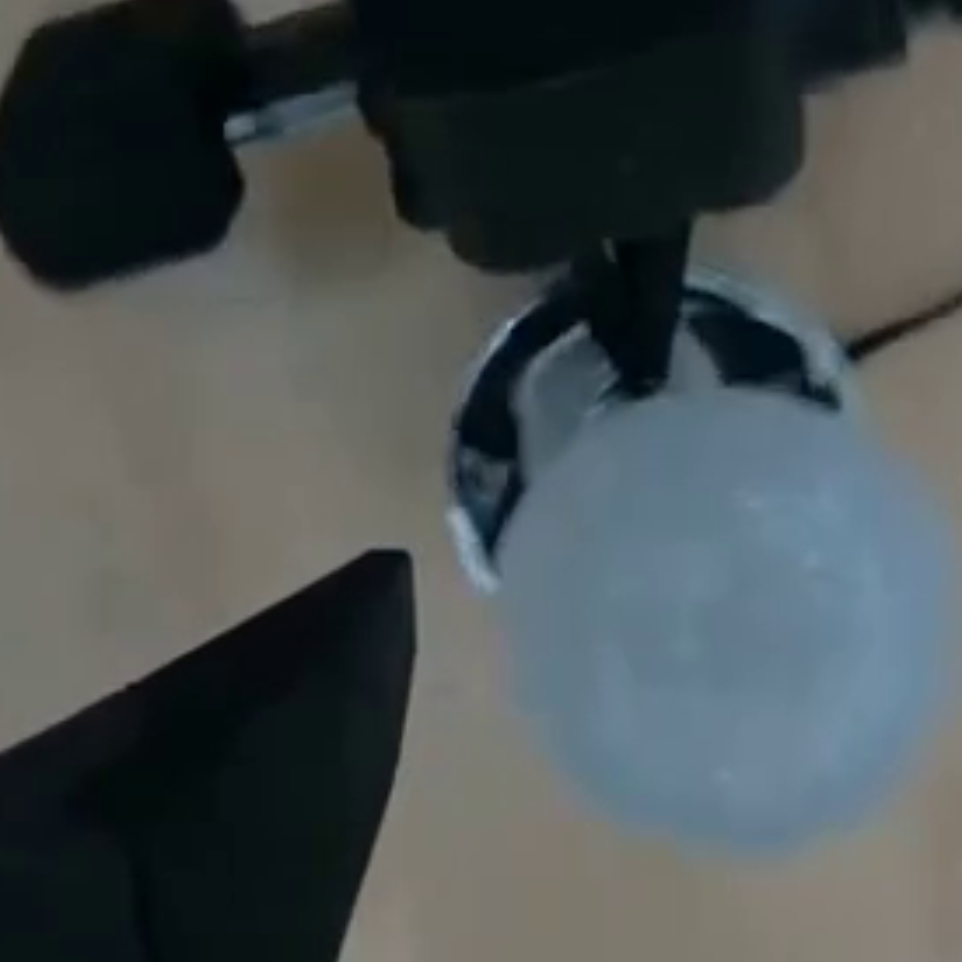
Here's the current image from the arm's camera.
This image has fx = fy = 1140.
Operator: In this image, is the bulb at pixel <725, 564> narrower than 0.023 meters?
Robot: No.
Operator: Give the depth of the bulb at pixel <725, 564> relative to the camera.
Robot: Approximately 13.2 centimeters.
